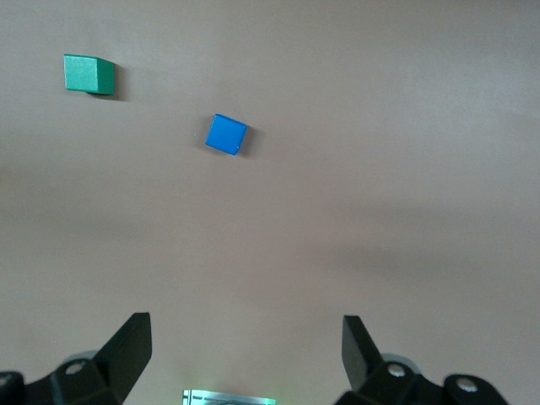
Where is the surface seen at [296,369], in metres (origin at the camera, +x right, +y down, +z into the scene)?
(0.050, 0.338, 0.663)

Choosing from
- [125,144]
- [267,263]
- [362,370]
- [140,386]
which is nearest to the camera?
[362,370]

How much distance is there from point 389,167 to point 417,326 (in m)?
0.323

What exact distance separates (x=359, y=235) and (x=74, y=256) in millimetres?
527

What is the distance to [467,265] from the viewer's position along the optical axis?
604 millimetres

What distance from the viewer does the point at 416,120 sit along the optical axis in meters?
0.540

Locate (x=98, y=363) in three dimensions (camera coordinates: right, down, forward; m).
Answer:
(-0.061, 0.056, 0.114)

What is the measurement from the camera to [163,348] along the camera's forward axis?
65.1cm

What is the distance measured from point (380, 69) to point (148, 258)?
51.9 centimetres

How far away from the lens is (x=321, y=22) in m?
0.504

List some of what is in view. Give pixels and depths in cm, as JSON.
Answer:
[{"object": "blue cube", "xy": [226, 136], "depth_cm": 50.4}, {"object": "green cube", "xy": [89, 73], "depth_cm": 47.5}]

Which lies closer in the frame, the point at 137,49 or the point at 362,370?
the point at 362,370

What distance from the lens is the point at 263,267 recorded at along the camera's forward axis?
606 mm

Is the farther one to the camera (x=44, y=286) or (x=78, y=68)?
(x=44, y=286)

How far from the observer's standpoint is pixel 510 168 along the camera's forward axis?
559 mm

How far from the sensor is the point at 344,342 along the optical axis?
0.464ft

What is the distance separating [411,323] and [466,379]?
607mm

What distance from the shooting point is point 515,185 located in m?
0.566
